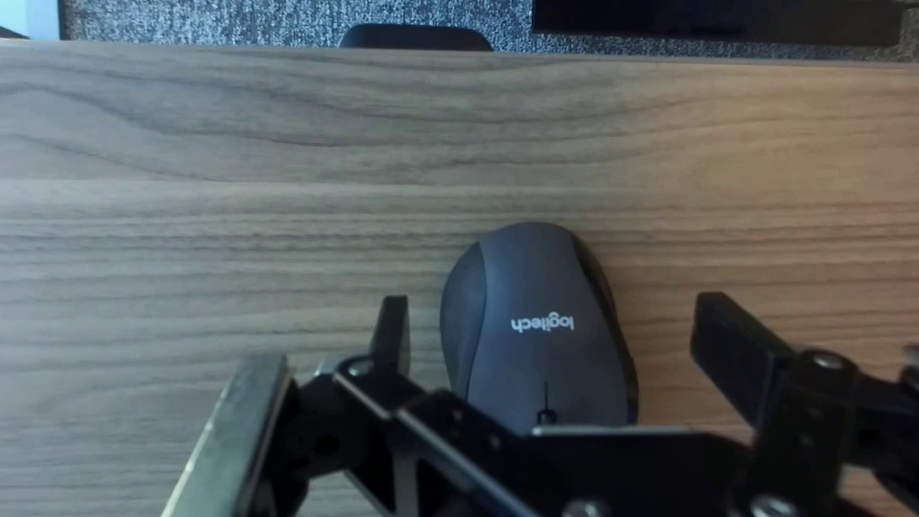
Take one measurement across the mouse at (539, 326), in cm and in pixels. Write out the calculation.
Physical size ≈ 6.3 cm
Edge pixels: (441, 334), (616, 320)
Size in the image = √((616 − 441)² + (334 − 320)²) = 176 px
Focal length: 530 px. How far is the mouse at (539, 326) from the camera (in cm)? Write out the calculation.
Distance from the camera = focal length × physical size ÷ size in the image = 530 × 6.3 ÷ 176 = 19.0 cm
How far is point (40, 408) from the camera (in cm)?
20.7
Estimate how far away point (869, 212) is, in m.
0.212
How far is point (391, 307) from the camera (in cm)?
14.4
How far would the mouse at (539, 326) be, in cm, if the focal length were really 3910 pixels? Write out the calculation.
Distance from the camera = focal length × physical size ÷ size in the image = 3910 × 6.3 ÷ 176 = 140.0 cm
